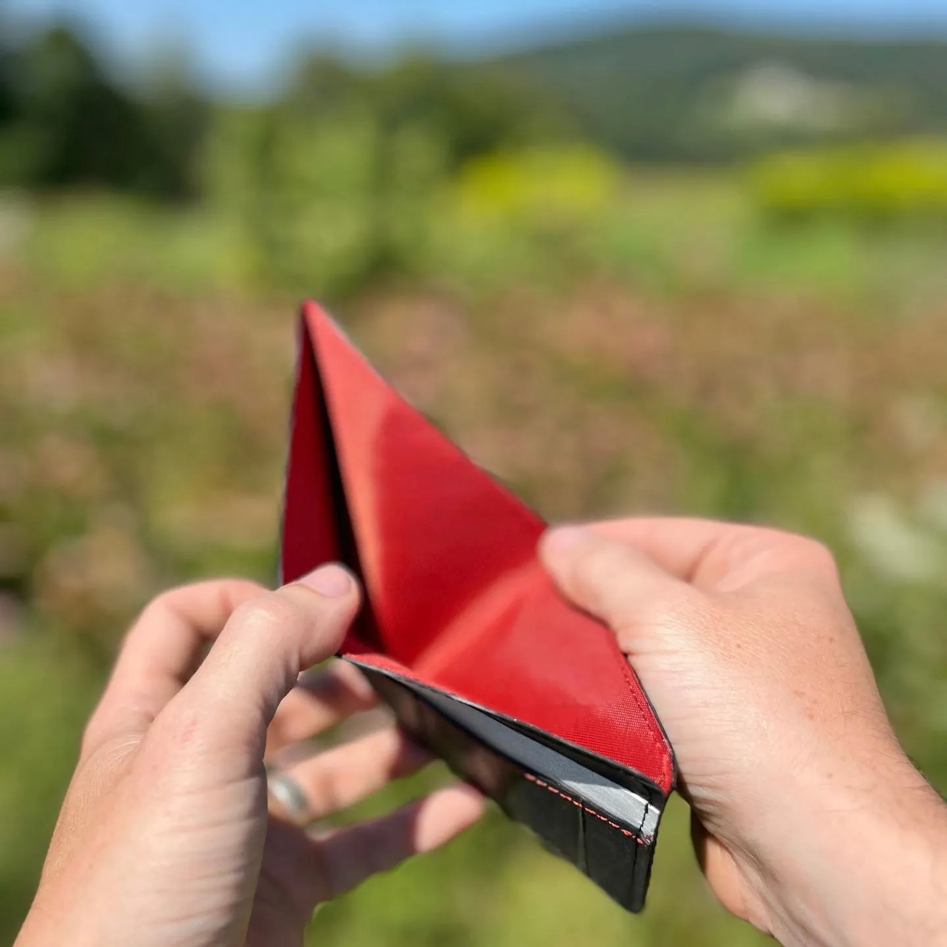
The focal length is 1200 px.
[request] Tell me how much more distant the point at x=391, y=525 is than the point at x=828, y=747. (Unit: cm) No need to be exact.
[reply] 4
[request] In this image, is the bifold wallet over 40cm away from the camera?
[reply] no
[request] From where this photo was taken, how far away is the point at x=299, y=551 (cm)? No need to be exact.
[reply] 30
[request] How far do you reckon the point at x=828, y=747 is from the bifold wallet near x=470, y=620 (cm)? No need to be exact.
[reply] 10
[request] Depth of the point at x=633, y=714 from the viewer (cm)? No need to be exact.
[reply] 27
